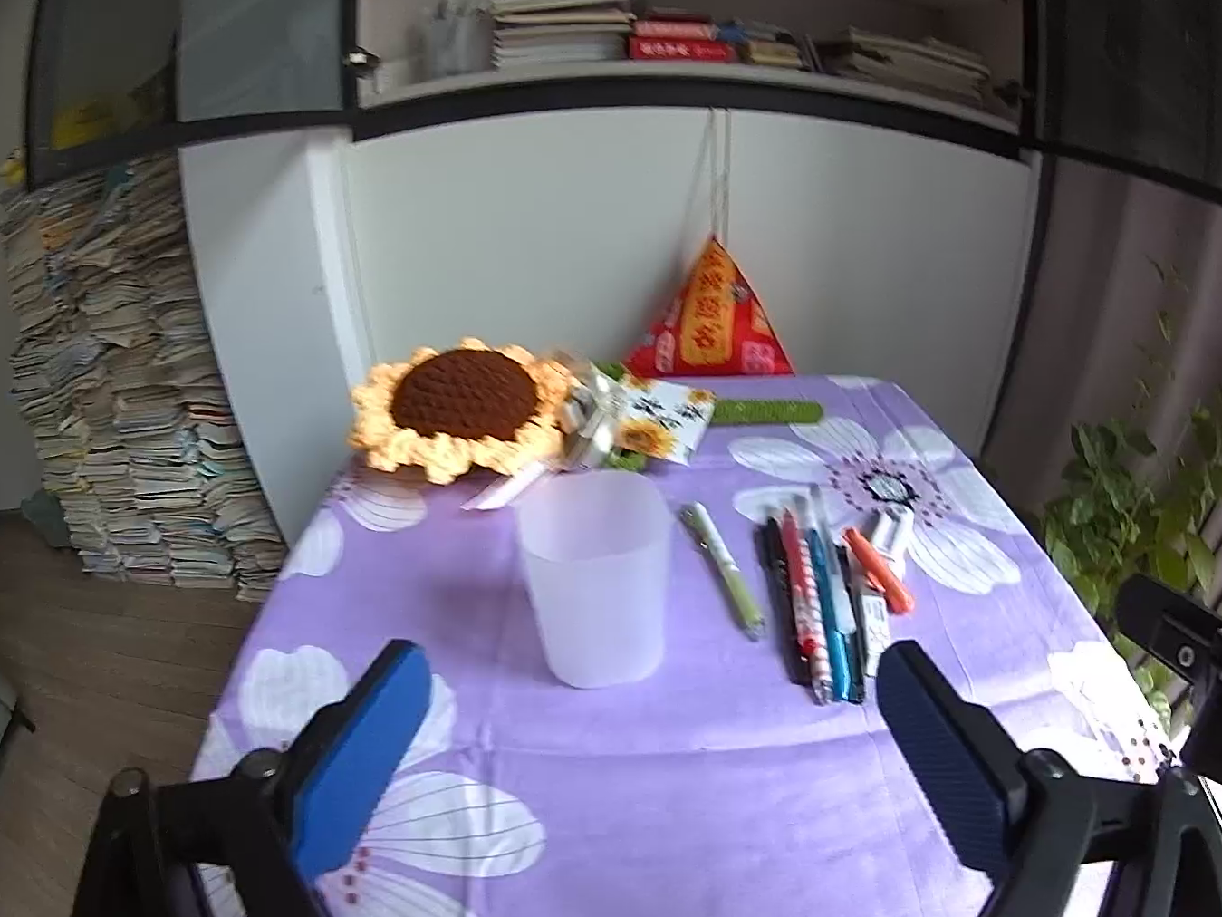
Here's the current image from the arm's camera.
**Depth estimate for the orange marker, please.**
0.334 m.

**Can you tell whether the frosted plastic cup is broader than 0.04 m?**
Yep.

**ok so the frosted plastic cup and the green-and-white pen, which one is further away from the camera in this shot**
The green-and-white pen.

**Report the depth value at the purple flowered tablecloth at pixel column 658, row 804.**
0.231 m.

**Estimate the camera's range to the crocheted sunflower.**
0.417 m.

